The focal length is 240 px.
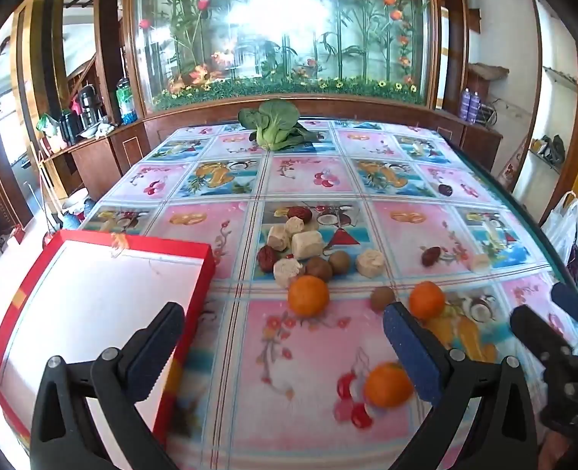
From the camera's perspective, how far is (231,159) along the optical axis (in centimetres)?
40.6

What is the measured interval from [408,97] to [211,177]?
51.97 inches

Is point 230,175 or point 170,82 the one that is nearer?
point 230,175

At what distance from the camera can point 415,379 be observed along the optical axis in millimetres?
67

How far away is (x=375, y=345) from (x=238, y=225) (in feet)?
0.623

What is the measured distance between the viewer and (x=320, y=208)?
0.283m

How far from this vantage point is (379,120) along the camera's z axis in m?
1.142

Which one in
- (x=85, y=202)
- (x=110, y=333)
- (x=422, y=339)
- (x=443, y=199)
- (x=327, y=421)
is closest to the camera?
(x=422, y=339)

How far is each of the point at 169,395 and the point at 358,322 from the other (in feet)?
0.496

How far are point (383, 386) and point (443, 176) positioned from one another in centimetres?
40.2

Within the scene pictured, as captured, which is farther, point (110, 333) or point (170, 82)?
point (170, 82)

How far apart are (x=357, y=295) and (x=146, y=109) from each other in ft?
4.887

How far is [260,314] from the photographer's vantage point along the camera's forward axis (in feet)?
0.590

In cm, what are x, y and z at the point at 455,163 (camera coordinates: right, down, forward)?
(38.0, -16.3, 41.9)

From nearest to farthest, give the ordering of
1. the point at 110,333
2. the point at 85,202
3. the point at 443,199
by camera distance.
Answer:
the point at 110,333
the point at 443,199
the point at 85,202

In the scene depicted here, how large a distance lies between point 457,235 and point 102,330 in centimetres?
40.4

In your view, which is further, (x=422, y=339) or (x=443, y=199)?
(x=443, y=199)

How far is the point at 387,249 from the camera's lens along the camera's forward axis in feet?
0.758

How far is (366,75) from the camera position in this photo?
41.63 inches

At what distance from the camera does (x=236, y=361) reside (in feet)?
0.490

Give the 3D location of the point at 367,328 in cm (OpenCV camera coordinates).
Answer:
(6.2, 7.3, 16.8)

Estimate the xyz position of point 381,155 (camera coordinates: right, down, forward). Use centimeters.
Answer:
(18.1, -15.6, 41.7)

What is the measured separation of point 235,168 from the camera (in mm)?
377
